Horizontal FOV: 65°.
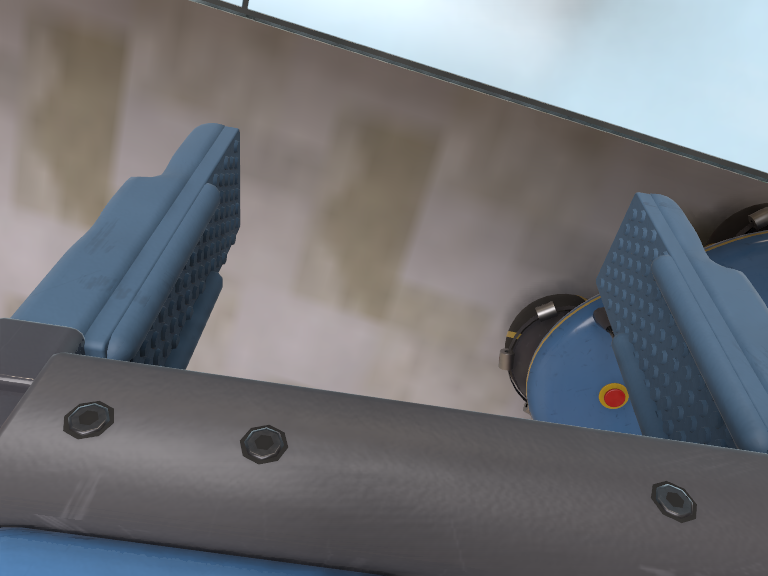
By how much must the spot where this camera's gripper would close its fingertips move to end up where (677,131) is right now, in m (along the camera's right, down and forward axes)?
(0.135, -0.058, 0.149)

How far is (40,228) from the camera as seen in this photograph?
130.5 centimetres

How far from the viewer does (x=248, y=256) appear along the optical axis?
1.273 meters

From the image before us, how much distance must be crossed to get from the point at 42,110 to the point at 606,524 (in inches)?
55.58

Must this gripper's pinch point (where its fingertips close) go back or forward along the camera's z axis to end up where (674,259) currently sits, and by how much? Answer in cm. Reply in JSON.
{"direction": "back", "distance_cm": 2.9}

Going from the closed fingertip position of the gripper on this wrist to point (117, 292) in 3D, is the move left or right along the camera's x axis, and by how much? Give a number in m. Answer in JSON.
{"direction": "left", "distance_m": 0.052}

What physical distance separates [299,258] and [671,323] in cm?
116.9

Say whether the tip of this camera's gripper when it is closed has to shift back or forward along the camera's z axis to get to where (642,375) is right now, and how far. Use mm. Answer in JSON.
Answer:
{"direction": "back", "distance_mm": 25}

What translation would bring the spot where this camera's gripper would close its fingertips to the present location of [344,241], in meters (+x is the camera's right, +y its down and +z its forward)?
(-0.093, -0.076, 1.087)

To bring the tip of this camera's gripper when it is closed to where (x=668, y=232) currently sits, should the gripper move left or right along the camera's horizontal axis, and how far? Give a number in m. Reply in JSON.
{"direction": "right", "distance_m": 0.050}

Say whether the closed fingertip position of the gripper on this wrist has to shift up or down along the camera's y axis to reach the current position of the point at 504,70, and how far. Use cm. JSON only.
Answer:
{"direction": "up", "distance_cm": 8.8}

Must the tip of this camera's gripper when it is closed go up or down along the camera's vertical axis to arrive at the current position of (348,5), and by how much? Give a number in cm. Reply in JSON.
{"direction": "up", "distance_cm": 12.0}

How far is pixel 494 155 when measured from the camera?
114.9 cm

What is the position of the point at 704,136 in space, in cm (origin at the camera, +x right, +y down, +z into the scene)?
(15.9, -7.5, 30.0)

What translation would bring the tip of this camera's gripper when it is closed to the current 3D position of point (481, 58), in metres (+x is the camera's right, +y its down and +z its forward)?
(0.037, -0.094, 0.147)

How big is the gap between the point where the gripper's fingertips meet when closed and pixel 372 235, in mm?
1080

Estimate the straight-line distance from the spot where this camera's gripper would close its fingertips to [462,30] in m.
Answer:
0.181

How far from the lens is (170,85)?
3.847 ft

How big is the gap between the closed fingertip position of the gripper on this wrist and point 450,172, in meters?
1.044

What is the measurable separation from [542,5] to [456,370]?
1.069 meters
